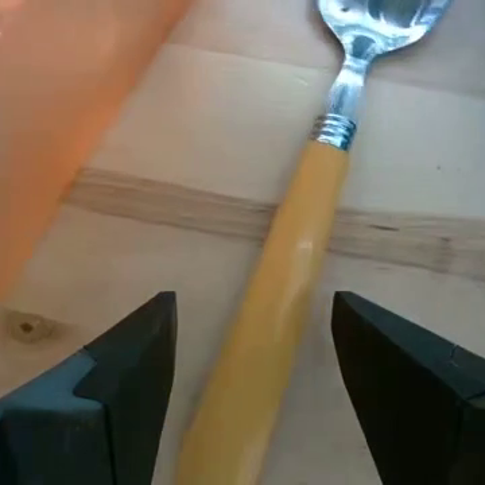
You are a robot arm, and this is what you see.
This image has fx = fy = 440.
**Question:** How far are the fingers' ends from the orange handle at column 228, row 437? (Unit: inches)
**Answer:** about 1.2 inches

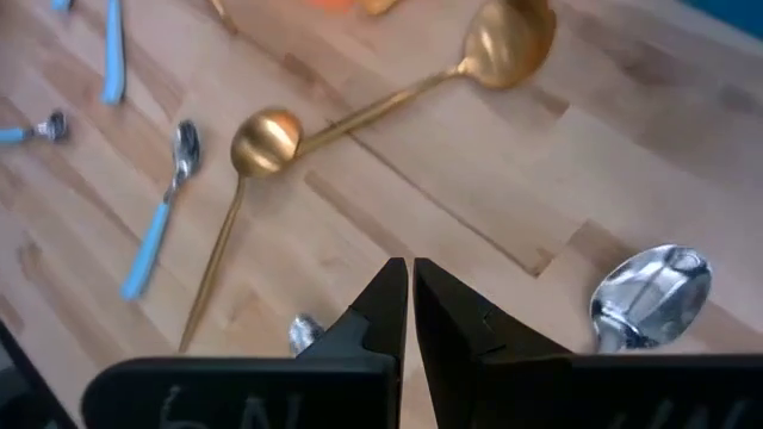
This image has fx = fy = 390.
**Question:** How far are the fingers' ends from the gold spoon at column 509, row 36? (Unit: inches)
**Answer:** about 6.0 inches

